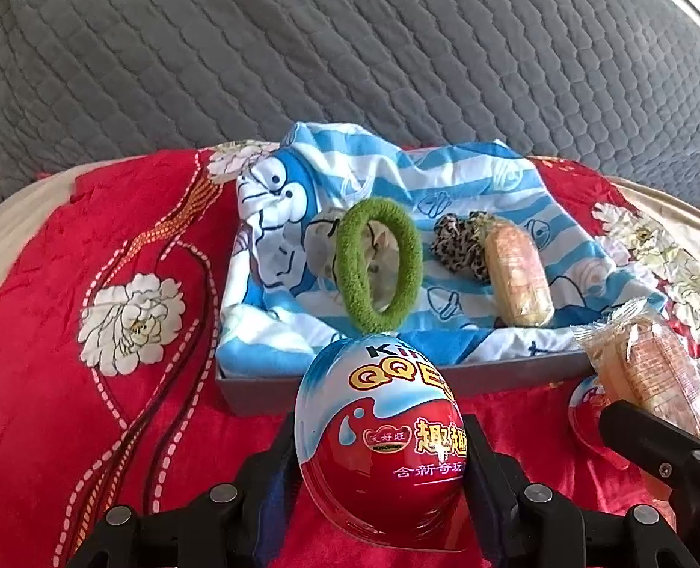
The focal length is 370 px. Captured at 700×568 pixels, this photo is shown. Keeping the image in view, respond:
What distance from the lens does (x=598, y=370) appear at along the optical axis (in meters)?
0.12

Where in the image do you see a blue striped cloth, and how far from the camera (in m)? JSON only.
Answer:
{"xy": [451, 184], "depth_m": 0.334}

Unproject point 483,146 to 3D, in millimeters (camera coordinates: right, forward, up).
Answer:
(127, 333, 138)

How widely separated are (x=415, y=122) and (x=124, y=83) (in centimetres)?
47.5

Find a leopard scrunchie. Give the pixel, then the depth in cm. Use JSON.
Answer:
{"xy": [460, 253], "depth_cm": 29.1}

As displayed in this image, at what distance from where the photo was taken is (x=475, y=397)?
218 millimetres

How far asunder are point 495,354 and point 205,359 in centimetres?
18.0

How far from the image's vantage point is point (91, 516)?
0.14m

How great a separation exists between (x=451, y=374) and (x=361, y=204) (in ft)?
0.39

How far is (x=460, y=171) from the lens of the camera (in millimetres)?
333

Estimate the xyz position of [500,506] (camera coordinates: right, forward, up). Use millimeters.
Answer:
(32, 66, -48)

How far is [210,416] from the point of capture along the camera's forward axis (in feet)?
0.65

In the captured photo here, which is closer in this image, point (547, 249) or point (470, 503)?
point (470, 503)

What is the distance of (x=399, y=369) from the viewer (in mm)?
96

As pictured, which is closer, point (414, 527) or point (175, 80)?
point (414, 527)

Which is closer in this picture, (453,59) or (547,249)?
(547,249)

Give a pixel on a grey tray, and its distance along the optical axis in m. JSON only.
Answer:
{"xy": [512, 374], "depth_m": 0.208}

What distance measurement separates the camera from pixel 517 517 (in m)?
0.06

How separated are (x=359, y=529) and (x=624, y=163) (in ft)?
3.05

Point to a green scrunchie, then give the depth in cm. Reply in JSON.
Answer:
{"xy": [379, 274], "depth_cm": 26.0}

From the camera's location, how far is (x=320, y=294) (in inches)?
10.91
